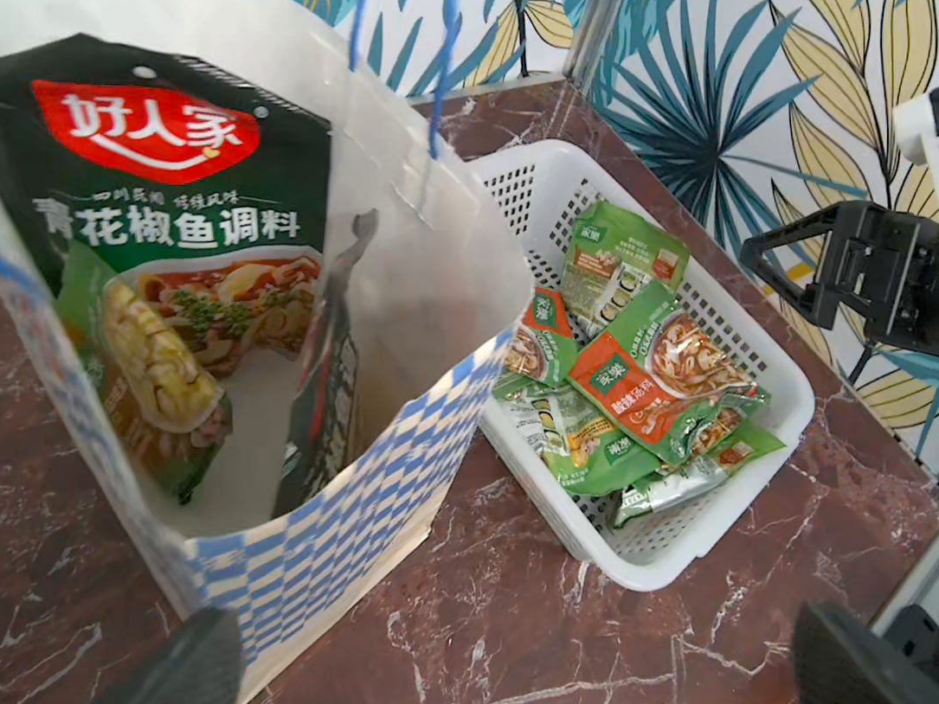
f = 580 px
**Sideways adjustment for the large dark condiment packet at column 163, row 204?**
left 8.5 inches

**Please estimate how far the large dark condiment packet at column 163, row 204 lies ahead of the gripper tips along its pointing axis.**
11.0 inches

